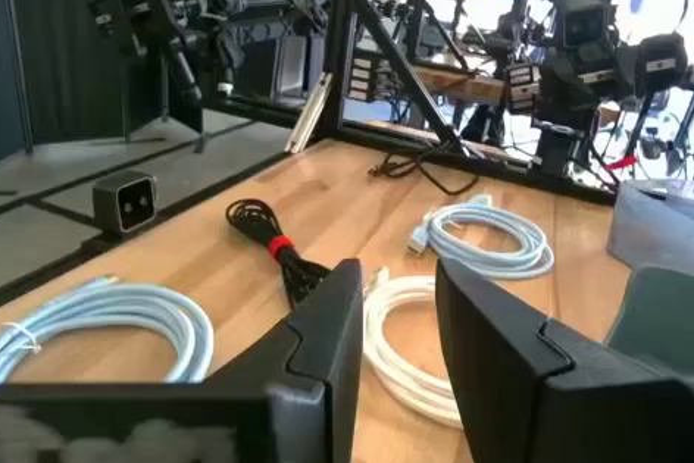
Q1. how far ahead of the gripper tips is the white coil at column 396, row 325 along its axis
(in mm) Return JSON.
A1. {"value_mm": 220}

